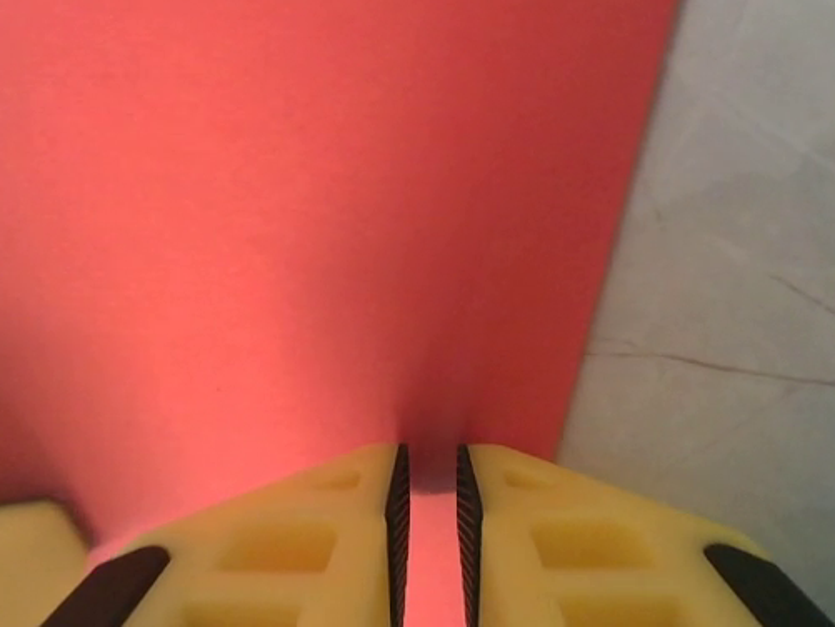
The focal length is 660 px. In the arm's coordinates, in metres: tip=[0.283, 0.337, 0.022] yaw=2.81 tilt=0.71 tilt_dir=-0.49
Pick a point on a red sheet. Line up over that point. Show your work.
Red sheet: at (272, 110)
Spot straight below the gripper: (432, 476)
Offset right in the picture ≈ -0.014 m
Offset up in the picture ≈ 0.052 m
Picture right, in the arm's axes = (cos(yaw), sin(yaw)) = (cos(2.81), sin(2.81)) = (-0.946, 0.326)
Picture up, in the arm's axes = (-sin(yaw), cos(yaw)) = (-0.326, -0.946)
Move = offset right × picture right + offset up × picture up = -0.014 × (-0.946, 0.326) + 0.052 × (-0.326, -0.946) = (-0.004, -0.054) m
Goal = tip + move = (0.283, 0.337) + (-0.004, -0.054) = (0.279, 0.283) m
Distance to move = √((-0.004)² + (-0.054)²) = 0.054 m
Lined up before moving (within 0.02 m)? 0.054 ≥ 0.02, so no
